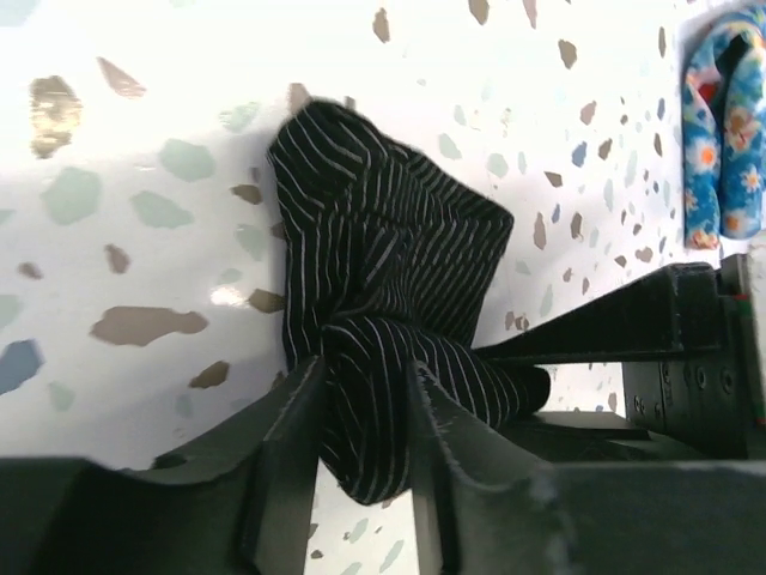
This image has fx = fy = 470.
1. What left-right shift would put the TCP in line with the blue floral cloth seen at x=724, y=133? I need it in centimeters. Tell me briefly.
Estimate: 27.7 cm right.
2. Robot, how far are your fingertips from the underwear? I need it in centimeters. Tell me briefly.
3.5 cm.
3. Tell me the along-axis distance from the gripper's tips to the blue floral cloth. I need it in centimeters. Tell me briefly.
25.7 cm from the fingertips.
